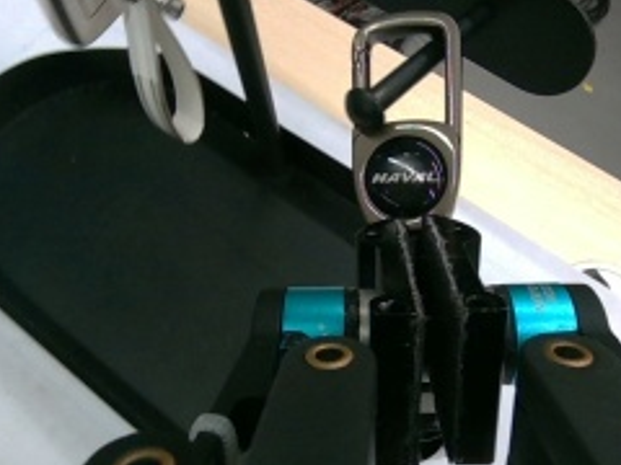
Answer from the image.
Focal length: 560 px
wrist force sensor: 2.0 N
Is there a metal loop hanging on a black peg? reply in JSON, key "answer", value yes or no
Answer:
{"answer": "yes"}
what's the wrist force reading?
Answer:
2.0 N
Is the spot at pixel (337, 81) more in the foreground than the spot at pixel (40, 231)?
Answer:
nope
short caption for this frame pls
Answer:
Gripper at a keychain on a black rack
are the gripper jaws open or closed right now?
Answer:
closed, or nearly so
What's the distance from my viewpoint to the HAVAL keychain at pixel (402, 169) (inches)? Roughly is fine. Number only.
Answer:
5
